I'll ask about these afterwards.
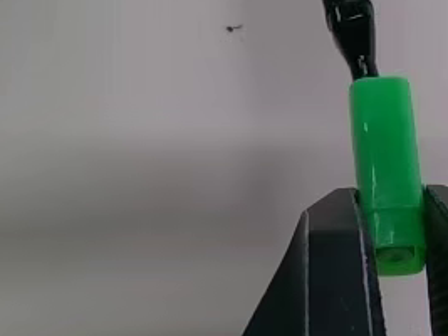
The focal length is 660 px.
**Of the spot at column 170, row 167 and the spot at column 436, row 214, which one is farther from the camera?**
spot at column 170, row 167

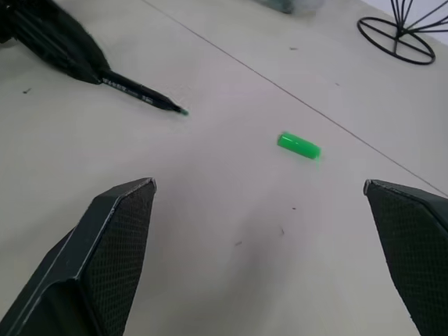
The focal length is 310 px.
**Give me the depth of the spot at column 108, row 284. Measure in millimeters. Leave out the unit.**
65

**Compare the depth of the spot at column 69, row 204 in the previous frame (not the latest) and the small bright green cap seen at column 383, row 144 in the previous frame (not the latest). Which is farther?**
spot at column 69, row 204 in the previous frame (not the latest)

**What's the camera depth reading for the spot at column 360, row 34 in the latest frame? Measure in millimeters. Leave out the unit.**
503

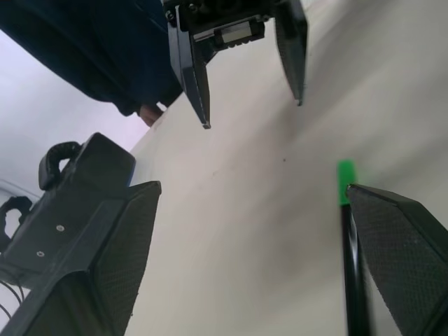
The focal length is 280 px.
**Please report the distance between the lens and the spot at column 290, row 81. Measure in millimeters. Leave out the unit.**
181

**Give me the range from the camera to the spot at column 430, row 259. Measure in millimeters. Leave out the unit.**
60

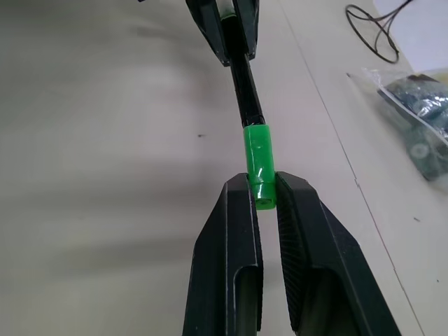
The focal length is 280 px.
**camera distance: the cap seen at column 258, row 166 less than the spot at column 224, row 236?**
No

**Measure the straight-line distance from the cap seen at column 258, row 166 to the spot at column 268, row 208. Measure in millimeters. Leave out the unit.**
16

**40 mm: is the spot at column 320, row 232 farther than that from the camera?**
Yes

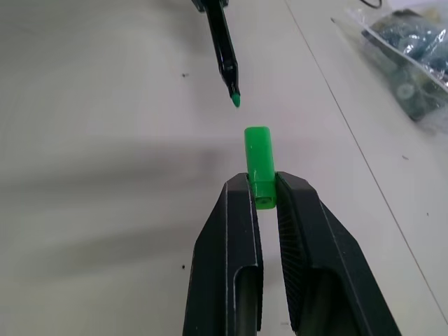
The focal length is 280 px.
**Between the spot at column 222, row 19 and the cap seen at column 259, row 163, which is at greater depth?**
spot at column 222, row 19

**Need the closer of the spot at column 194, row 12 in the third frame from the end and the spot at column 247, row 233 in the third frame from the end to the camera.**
spot at column 194, row 12 in the third frame from the end

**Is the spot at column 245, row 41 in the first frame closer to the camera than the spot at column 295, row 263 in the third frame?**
No

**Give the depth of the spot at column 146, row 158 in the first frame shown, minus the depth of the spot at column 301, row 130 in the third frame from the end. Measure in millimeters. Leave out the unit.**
-46

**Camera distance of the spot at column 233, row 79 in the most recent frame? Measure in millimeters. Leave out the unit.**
174

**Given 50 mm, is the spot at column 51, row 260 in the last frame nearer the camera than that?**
No

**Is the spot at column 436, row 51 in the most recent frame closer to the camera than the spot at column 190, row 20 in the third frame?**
No

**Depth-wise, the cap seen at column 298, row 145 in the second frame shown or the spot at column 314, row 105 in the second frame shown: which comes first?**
cap seen at column 298, row 145 in the second frame shown

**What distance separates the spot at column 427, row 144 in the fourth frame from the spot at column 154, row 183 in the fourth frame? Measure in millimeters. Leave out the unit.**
370

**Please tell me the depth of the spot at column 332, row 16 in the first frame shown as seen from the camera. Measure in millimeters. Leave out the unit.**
129

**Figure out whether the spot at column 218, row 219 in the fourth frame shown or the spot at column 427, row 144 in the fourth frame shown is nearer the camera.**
spot at column 218, row 219 in the fourth frame shown

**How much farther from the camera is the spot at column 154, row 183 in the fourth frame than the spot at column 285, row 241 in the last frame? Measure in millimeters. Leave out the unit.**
111

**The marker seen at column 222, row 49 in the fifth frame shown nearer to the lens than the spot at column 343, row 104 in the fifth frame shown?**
Yes

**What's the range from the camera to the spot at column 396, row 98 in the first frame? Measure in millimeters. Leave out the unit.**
105

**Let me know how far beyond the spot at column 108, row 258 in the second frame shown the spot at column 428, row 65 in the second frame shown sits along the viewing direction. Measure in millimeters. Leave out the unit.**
438

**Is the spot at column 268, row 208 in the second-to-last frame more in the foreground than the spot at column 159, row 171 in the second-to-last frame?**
Yes

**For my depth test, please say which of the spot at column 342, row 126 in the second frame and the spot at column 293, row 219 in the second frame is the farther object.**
spot at column 342, row 126 in the second frame

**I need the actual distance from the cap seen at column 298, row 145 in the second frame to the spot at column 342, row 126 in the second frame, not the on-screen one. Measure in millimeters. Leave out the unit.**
82

